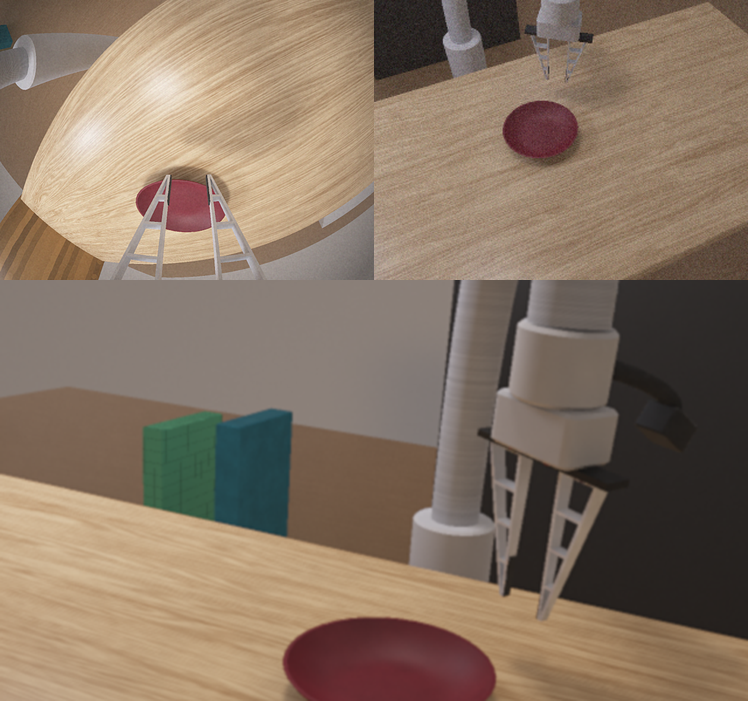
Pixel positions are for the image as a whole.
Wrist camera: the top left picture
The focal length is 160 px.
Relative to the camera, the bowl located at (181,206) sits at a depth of 0.262 m.
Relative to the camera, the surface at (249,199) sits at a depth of 0.249 m.
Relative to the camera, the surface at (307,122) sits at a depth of 0.172 m.
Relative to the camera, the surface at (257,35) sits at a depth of 0.130 m.
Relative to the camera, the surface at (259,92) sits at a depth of 0.162 m.
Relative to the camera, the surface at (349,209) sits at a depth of 0.710 m.
